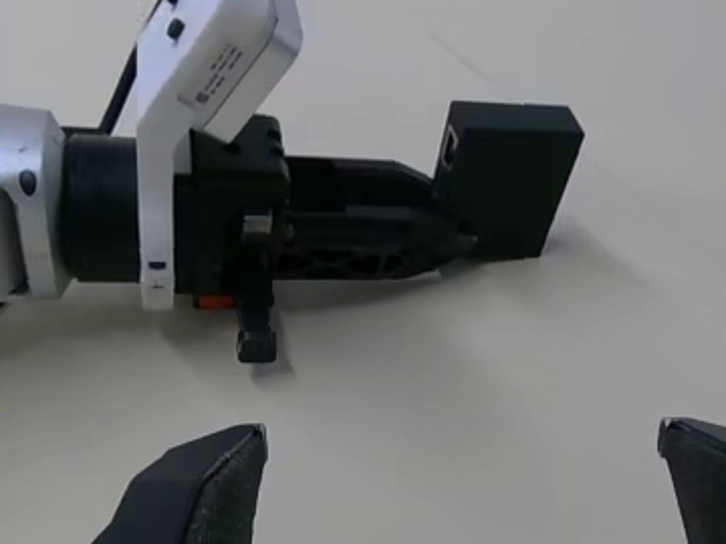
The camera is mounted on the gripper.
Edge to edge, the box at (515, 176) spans 5 centimeters.
